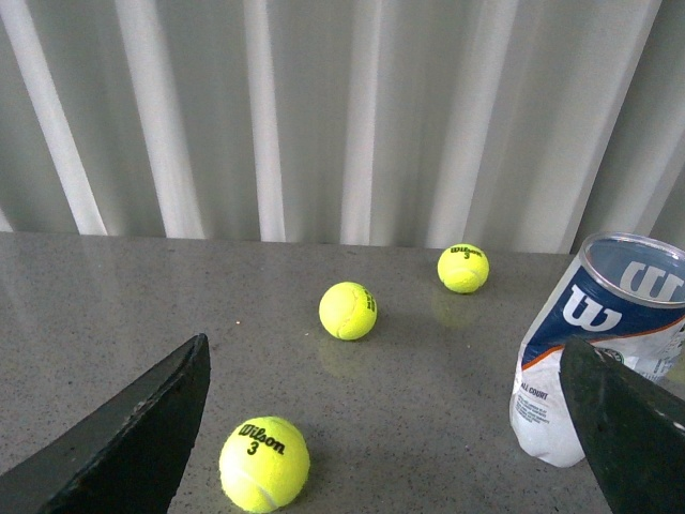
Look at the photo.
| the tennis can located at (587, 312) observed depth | 0.29 m |
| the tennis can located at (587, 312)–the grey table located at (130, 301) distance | 0.51 m |
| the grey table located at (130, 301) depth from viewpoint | 0.55 m |
